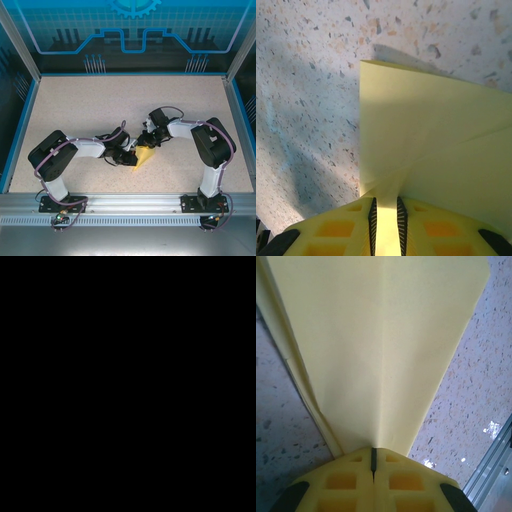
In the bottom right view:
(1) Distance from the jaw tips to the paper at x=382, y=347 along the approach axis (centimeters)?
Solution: around 1.5 centimeters
